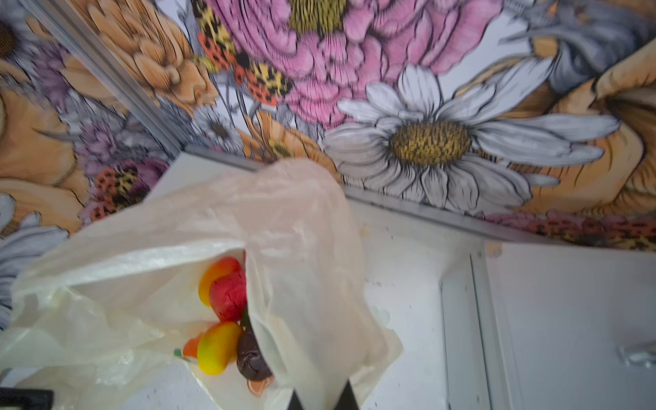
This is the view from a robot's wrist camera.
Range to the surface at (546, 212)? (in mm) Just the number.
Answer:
331
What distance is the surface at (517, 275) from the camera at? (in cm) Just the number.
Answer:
19.9
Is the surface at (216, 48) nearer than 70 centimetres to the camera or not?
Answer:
Yes
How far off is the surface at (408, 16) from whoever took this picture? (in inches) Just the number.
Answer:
8.5
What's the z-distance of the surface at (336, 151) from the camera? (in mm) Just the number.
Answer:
417
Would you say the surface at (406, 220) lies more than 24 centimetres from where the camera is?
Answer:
Yes
